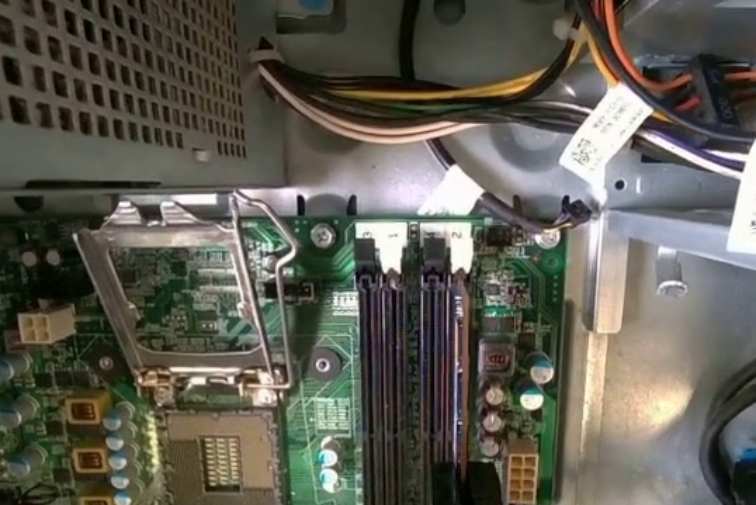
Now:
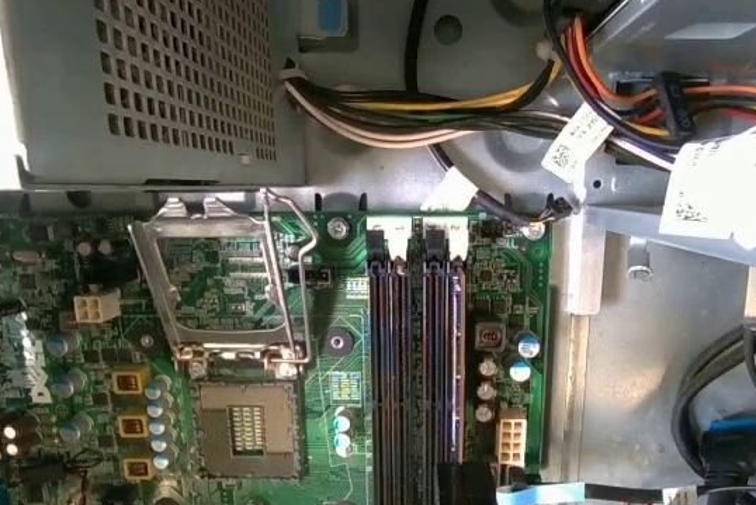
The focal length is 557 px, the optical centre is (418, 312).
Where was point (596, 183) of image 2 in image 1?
[618, 184]
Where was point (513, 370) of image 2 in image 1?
[524, 397]
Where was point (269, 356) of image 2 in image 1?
[244, 381]
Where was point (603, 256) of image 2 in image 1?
[625, 267]
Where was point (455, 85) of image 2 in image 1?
[458, 70]
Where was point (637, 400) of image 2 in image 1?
[660, 427]
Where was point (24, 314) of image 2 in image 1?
out of view
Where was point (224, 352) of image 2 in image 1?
[192, 376]
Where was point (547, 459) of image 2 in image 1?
[560, 493]
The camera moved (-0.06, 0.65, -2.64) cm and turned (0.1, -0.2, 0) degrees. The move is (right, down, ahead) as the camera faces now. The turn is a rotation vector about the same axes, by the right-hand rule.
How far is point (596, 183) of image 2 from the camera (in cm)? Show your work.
Same point in image 1: (618, 184)
Lens distortion: small
With the camera's turn undone = (618, 184) rotated by (-0.1, 0.2, 0) degrees = (620, 185)
Disparity in x = 620 - 596 = 24 px
Pixels from centre = 620 - 418 = 202 px
Depth = (focal length * move right - pixels from centre * move ahead) / disparity = (557 * (-0.06) - 202 * (-2.64)) / 24 = (-33.42 - (-533.28)) / 24 = 499.86 / 24 = 20.8 cm
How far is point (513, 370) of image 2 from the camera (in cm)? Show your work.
Same point in image 1: (524, 397)
Lens distortion: small
With the camera's turn undone = (524, 397) rotated by (-0.1, 0.2, 0) degrees = (526, 398)
Disparity in y = 398 - 370 = 28 px
Pixels from centre = 398 - 312 = 86 px
Depth = (focal length * move down - pixels from centre * move ahead) / disparity = (557 * 0.65 - 86 * (-2.64)) / 28 = (362.05 - (-227.04)) / 28 = 589.09 / 28 = 21.0 cm
